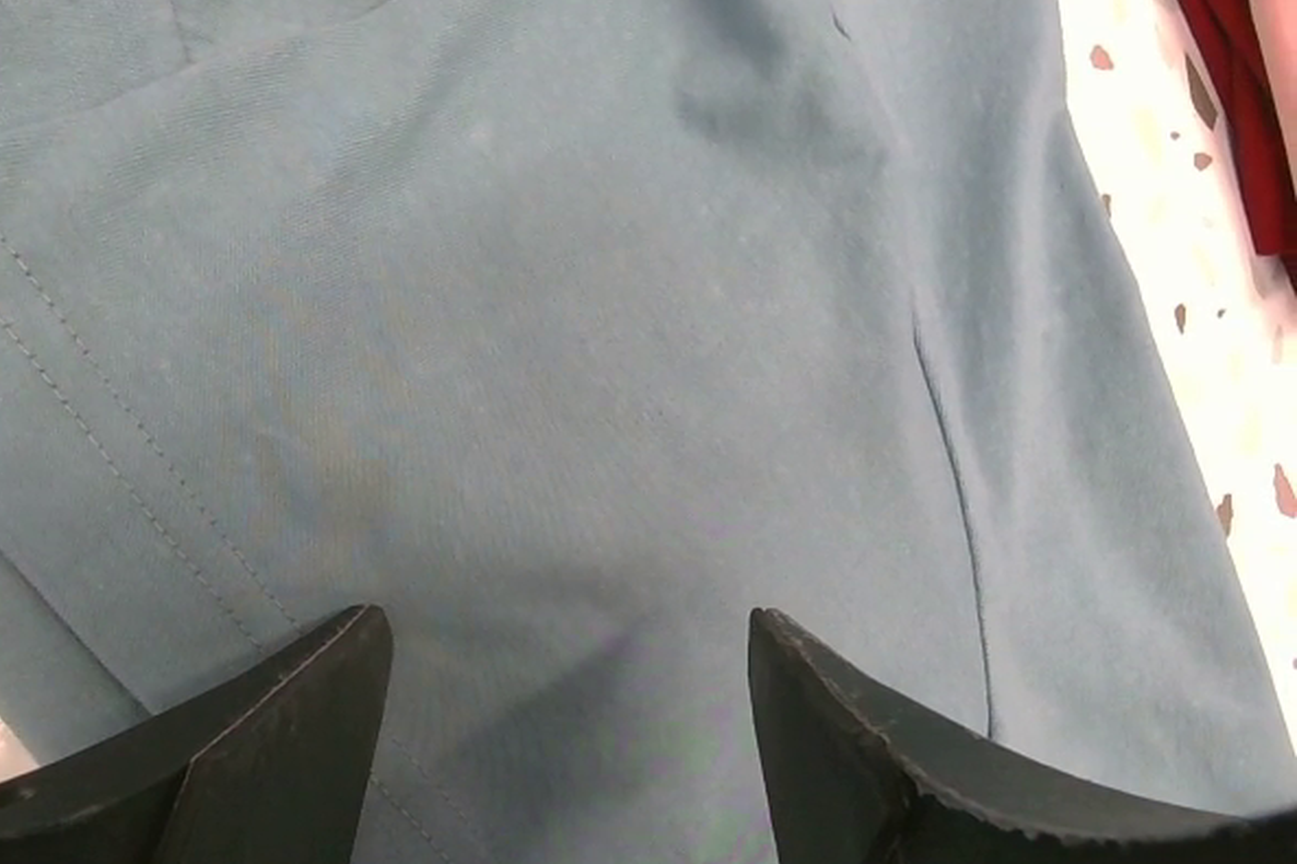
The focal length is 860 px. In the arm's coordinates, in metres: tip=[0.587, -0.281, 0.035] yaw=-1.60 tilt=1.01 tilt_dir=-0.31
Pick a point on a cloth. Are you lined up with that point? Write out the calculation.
Cloth: at (561, 307)
Where the gripper would land if lowered vertically: (524, 618)
Gap right in the image ~ 0.007 m
Gap up in the image ~ 0.063 m
Image right, in the arm's axes = (cos(yaw), sin(yaw)) = (cos(-1.60), sin(-1.60)) = (-0.029, -1.000)
Image up, in the arm's axes = (-sin(yaw), cos(yaw)) = (1.000, -0.029)
Move = gap right * image right + gap up * image up = 0.007 * (-0.029, -1.000) + 0.063 * (1.000, -0.029) = (0.063, -0.009) m
New position = tip + move = (0.587, -0.281) + (0.063, -0.009) = (0.650, -0.290) m
Length of the move = sqrt(0.063**2 + (-0.009)**2) = 0.064 m
Lined up (within 0.02 m)? 0.064 >= 0.02, so no
